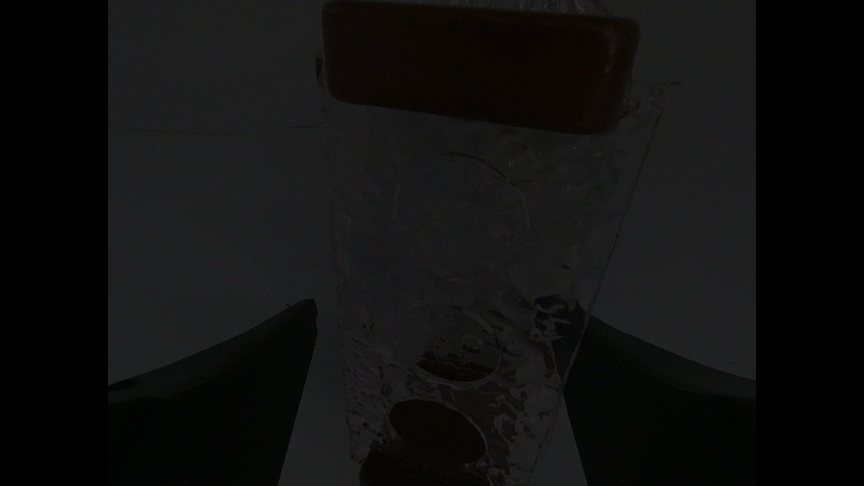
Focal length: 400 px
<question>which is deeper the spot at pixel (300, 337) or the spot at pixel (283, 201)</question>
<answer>The spot at pixel (283, 201)</answer>
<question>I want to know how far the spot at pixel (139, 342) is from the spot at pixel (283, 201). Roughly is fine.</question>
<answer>25 centimetres</answer>
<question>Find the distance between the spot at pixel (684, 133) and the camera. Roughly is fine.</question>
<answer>14 centimetres</answer>
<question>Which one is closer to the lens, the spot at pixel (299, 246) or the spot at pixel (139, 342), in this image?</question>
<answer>The spot at pixel (299, 246)</answer>
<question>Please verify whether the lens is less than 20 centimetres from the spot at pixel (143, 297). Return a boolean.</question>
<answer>False</answer>
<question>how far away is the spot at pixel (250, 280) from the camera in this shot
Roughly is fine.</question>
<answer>25 centimetres</answer>
